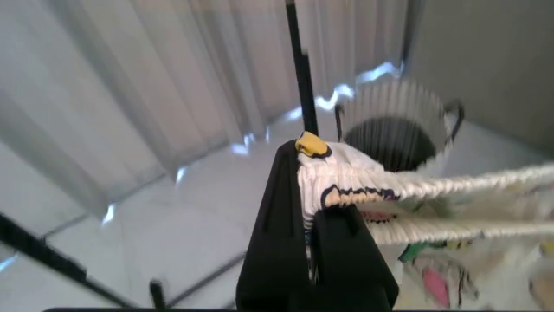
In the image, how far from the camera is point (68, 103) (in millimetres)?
1124

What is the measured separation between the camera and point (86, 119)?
1.191 meters

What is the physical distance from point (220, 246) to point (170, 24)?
0.947m

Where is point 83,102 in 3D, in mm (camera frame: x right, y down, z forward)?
(-796, -230, 1149)

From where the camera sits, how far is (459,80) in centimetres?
137.4

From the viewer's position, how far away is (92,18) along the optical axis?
1.008 m

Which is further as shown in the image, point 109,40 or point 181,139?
point 181,139

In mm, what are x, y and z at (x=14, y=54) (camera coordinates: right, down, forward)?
(-904, -360, 957)

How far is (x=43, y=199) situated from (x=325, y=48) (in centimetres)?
160.0

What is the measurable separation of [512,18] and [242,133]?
128.5 cm

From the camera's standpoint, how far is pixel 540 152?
119.6 cm

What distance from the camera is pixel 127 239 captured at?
129.7cm

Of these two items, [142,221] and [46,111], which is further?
[142,221]

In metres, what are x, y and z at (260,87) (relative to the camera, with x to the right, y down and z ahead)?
(-0.083, -0.376, 1.508)

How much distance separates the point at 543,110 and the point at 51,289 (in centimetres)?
218.4

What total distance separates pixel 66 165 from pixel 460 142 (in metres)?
1.818

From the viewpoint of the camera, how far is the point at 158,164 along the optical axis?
4.890 feet

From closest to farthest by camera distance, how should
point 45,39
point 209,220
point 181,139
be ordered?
1. point 45,39
2. point 209,220
3. point 181,139

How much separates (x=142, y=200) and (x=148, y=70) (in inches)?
26.22

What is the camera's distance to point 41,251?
0.592 metres

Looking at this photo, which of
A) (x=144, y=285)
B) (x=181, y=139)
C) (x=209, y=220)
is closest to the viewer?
(x=144, y=285)

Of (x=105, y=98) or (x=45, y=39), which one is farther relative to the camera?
(x=105, y=98)

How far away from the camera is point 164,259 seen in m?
1.188
